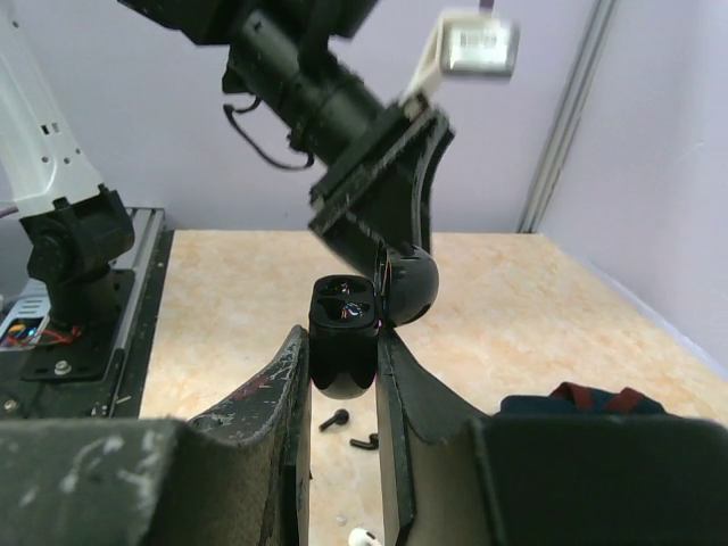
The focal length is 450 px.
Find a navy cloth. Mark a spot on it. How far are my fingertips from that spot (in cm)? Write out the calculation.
Where the fingertips would meet: pixel (352, 337), depth ~ 14.9 cm
Navy cloth: pixel (572, 398), depth ~ 46.8 cm
Forward = object depth - fingertip depth = 46.8 - 14.9 = 31.9 cm
Right of the fingertips ~ 22.5 cm
Down from the fingertips ~ 10.9 cm
Straight-line distance = sqrt(forward**2 + right**2 + down**2) = sqrt(31.9**2 + 22.5**2 + 10.9**2) = 40.5 cm
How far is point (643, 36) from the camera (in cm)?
70.1
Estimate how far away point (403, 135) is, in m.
0.25
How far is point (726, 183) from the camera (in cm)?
59.3
